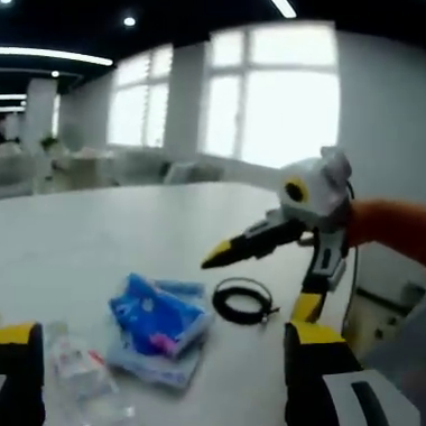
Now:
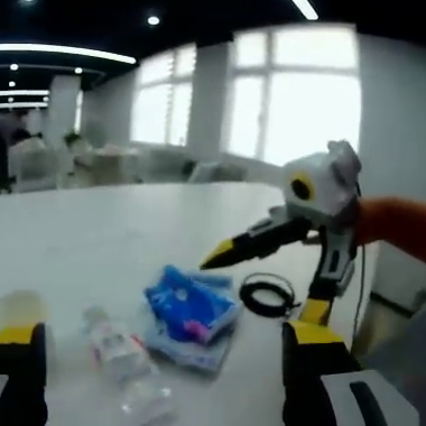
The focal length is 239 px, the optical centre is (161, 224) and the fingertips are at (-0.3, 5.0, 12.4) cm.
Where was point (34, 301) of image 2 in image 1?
out of view
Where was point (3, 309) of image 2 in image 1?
out of view
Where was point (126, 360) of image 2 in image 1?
[87, 378]
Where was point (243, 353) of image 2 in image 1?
[218, 365]
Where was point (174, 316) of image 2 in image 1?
[139, 328]
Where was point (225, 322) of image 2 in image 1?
[194, 334]
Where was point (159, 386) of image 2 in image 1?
[122, 405]
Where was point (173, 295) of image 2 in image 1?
[139, 305]
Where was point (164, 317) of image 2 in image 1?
[130, 329]
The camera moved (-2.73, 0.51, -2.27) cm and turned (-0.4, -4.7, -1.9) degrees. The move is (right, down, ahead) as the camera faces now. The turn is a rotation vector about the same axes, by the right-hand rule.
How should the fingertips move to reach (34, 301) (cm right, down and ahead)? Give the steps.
Same point in image 1: out of view, so can't triangulate
Estimated depth ~ 23.8 cm
Right of the camera ~ -14.8 cm
Down from the camera ~ 8.9 cm
Offset = (right, down, depth) - fingertips = (-14.8, 8.9, 23.8) - (-0.3, 5.0, 12.4) = (-14.5, 3.9, 11.4) cm
Between the fingers? no
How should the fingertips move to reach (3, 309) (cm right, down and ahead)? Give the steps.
Same point in image 1: out of view, so can't triangulate
Estimated depth ~ 21.1 cm
Right of the camera ~ -17.7 cm
Down from the camera ~ 9.6 cm
Offset = (right, down, depth) - fingertips = (-17.7, 9.6, 21.1) - (-0.3, 5.0, 12.4) = (-17.4, 4.6, 8.7) cm
Between the fingers? no
